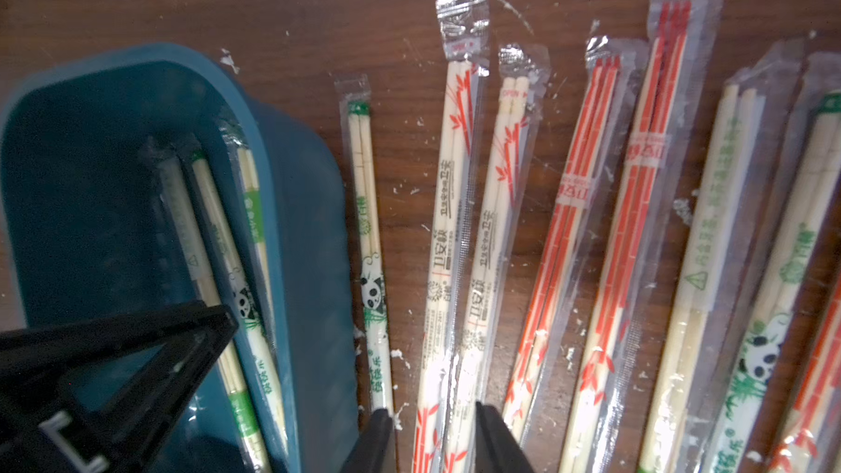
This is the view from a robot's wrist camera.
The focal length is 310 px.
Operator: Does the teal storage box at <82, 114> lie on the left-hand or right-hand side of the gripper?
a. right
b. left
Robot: b
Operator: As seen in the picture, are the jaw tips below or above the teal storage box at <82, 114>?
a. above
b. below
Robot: b
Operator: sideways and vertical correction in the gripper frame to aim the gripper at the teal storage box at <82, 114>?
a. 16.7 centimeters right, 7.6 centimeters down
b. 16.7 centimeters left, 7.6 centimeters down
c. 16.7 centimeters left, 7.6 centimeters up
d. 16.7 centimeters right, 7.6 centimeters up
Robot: c
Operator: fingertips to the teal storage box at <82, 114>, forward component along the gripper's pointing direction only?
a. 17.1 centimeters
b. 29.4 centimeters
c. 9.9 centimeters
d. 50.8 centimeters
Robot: c
